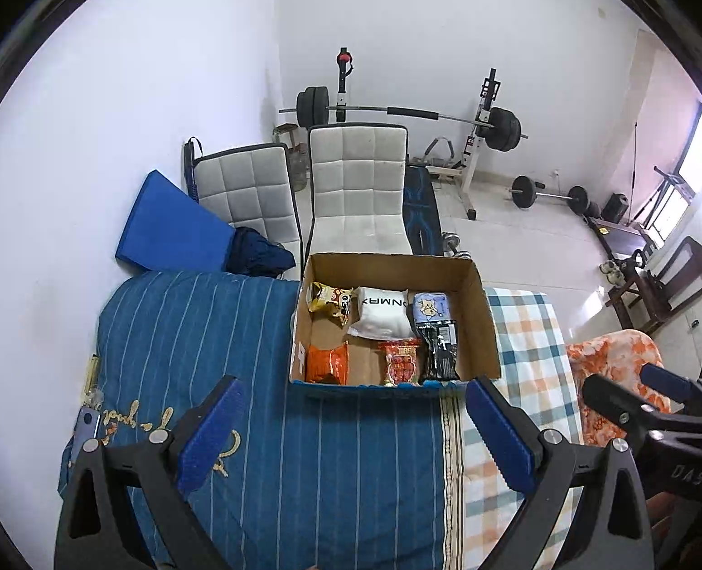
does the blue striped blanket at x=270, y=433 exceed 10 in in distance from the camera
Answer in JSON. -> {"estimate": true}
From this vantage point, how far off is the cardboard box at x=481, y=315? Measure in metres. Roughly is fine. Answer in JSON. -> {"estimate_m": 0.49}
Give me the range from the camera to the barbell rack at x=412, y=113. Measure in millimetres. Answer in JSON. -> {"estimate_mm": 1663}
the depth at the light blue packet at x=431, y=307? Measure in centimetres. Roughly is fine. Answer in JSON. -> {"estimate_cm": 55}
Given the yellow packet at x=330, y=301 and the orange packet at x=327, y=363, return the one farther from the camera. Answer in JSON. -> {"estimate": "yellow packet"}
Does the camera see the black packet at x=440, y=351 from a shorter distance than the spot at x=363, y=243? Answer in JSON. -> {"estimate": true}
